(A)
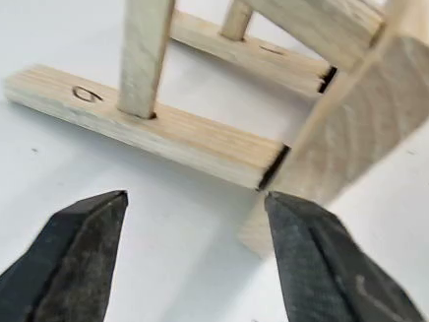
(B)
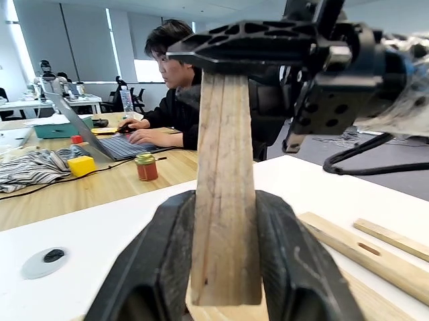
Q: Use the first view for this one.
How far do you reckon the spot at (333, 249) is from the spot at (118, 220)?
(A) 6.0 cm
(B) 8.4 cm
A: A
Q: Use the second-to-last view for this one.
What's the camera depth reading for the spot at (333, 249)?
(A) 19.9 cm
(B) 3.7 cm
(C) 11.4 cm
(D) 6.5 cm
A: D
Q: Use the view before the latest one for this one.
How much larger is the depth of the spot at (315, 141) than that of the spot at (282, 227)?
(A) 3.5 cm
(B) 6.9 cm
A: A
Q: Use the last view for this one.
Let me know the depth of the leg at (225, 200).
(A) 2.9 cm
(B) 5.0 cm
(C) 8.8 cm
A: C
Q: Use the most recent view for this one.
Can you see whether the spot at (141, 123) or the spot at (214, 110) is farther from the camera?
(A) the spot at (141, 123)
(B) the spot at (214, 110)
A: A
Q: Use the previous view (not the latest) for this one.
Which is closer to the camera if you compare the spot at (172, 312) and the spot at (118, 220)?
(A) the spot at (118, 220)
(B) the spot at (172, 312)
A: A
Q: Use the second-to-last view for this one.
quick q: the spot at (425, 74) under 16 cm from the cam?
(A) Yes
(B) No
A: A
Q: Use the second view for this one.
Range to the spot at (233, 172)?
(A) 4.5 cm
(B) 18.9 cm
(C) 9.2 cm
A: C
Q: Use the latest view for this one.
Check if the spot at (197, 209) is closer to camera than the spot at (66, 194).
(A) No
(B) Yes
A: B
